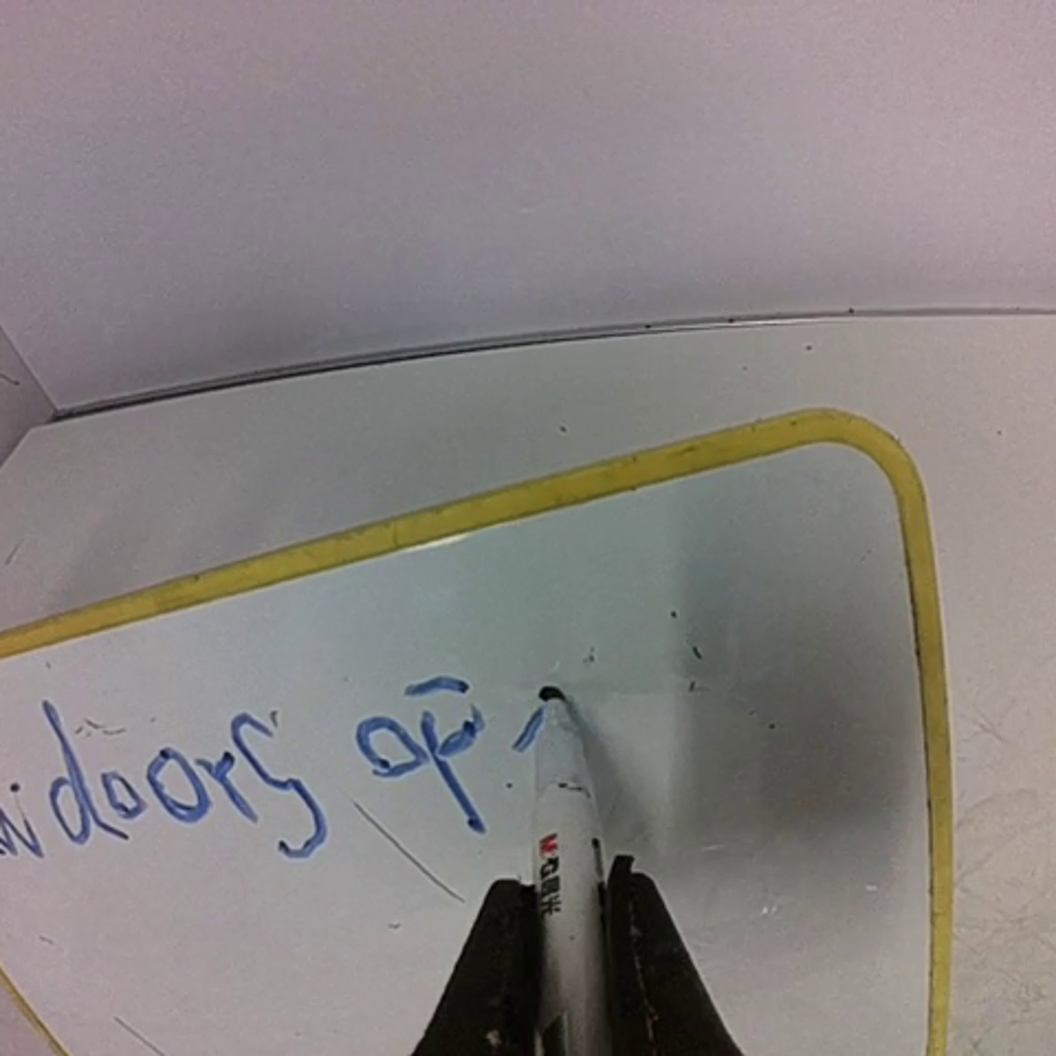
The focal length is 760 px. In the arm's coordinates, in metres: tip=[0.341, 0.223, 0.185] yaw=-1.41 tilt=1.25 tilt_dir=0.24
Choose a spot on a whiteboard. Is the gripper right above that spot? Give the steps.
Whiteboard: at (223, 823)
Spot straight below the gripper: (697, 1047)
Error right in the image ≈ -0.093 m
Error up in the image ≈ 0.033 m
Image right, in the arm's axes = (cos(yaw), sin(yaw)) = (cos(-1.41), sin(-1.41)) = (0.160, -0.987)
Image up, in the arm's axes = (-sin(yaw), cos(yaw)) = (0.987, 0.160)
Move = error right * image right + error up * image up = -0.093 * (0.160, -0.987) + 0.033 * (0.987, 0.160) = (0.018, 0.097) m
New position = tip + move = (0.341, 0.223) + (0.018, 0.097) = (0.359, 0.320) m
Length of the move = sqrt(0.018^2 + 0.097^2) = 0.099 m
Lined up (within 0.02 m)? 0.099 >= 0.02, so no
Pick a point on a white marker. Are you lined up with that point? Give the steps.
White marker: at (566, 815)
Spot straight below the gripper: (697, 1047)
Error right in the image ≈ -0.003 m
Error up in the image ≈ 0.017 m
Image right, in the arm's axes = (cos(yaw), sin(yaw)) = (cos(-1.41), sin(-1.41)) = (0.160, -0.987)
Image up, in the arm's axes = (-sin(yaw), cos(yaw)) = (0.987, 0.160)
Move = error right * image right + error up * image up = -0.003 * (0.160, -0.987) + 0.017 * (0.987, 0.160) = (0.016, 0.006) m
New position = tip + move = (0.341, 0.223) + (0.016, 0.006) = (0.357, 0.229) m
Length of the move = sqrt(0.016^2 + 0.006^2) = 0.017 m
Lined up (within 0.02 m)? 0.017 < 0.02, so yes
